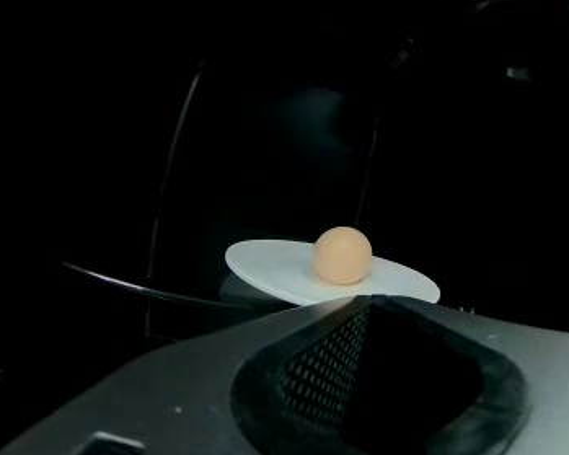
depth at the bun at (344, 256) - 0.15 m
nearer to lens (the surface at (326, 90) / the surface at (277, 330)) - the surface at (277, 330)
the surface at (167, 172) distance from lens - 0.33 m
